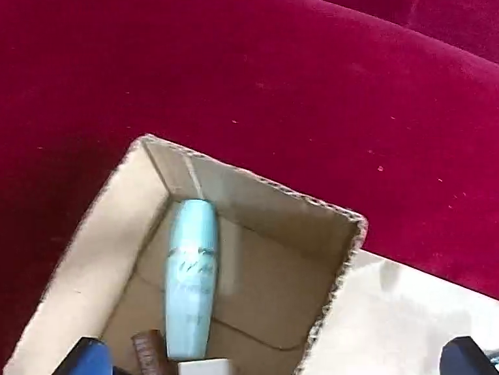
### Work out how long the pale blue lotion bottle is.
Roughly 88 millimetres at its longest.

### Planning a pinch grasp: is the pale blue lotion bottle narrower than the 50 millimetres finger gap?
yep

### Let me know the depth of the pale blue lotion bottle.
214 millimetres from the camera.

